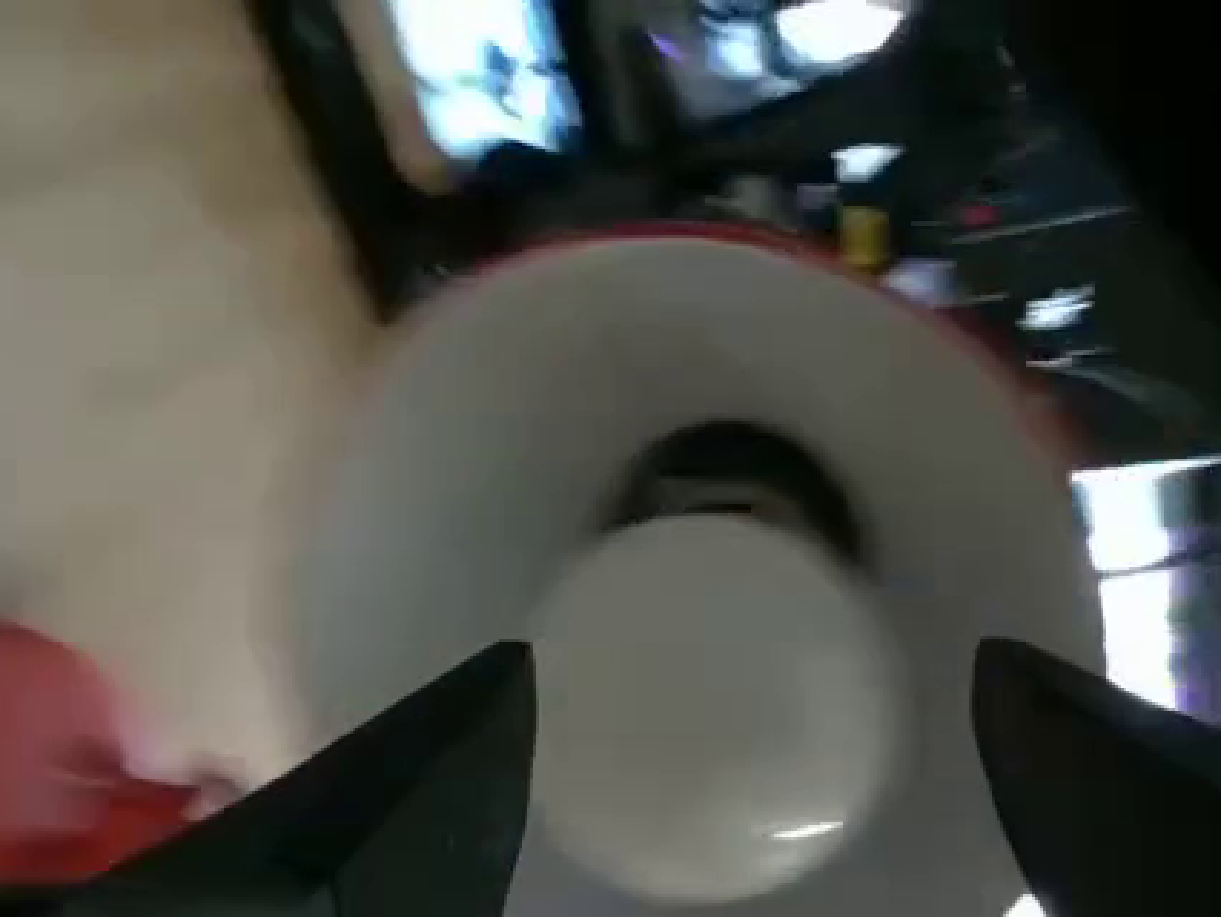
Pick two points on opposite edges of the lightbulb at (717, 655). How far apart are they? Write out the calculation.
Actual size ≈ 6.2 cm
Opposite edges: (710, 513), (731, 900)
Apparent size = sqrt((731 - 710)^2 + (900 - 513)^2) = 388 px
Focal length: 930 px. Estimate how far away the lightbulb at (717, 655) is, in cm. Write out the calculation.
Depth = focal length * actual size / apparent size = 930 * 6.2 / 388 = 14.9 cm
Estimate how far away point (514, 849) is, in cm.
9.6
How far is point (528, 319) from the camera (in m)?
0.143
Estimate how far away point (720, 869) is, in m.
0.146
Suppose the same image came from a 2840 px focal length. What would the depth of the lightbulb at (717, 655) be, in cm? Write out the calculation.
Depth = focal length * actual size / apparent size = 2840 * 6.2 / 388 = 45.4 cm
